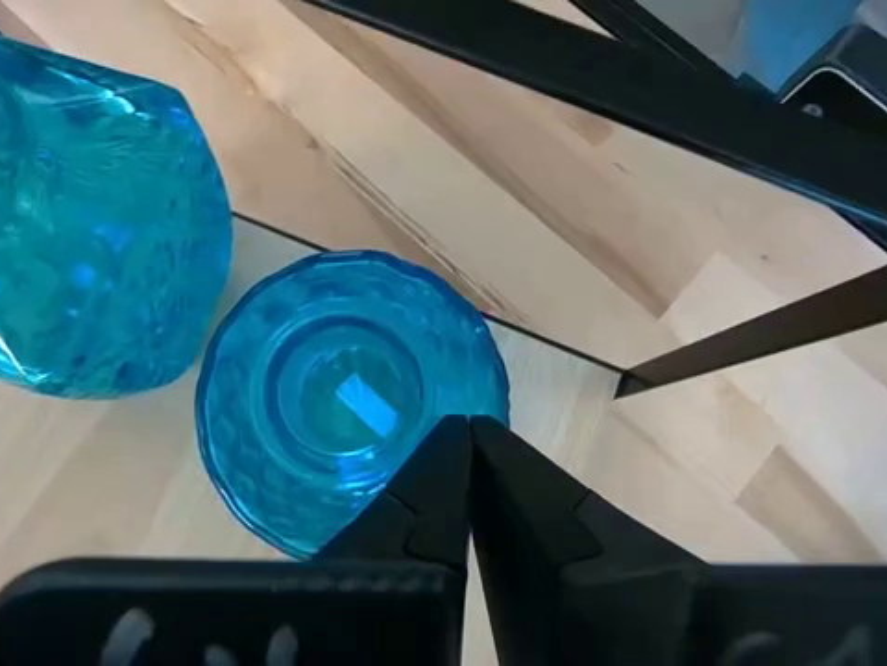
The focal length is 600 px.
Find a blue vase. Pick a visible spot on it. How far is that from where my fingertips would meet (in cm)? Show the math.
Where the fingertips would meet: at (475, 442), depth ≈ 11.0 cm
Blue vase: at (28, 209), depth ≈ 10.9 cm
Forward = object depth - fingertip depth = 10.9 - 11.0 = -0.1 cm
Right of the fingertips ≈ -8.2 cm
Down from the fingertips ≈ -4.3 cm
Straight-line distance = sqrt(forward^2 + right^2 + down^2) = sqrt((-0.1)^2 + (-8.2)^2 + (-4.3)^2) = 9.3 cm
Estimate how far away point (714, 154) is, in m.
0.075
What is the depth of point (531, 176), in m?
0.267
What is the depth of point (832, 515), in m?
0.243
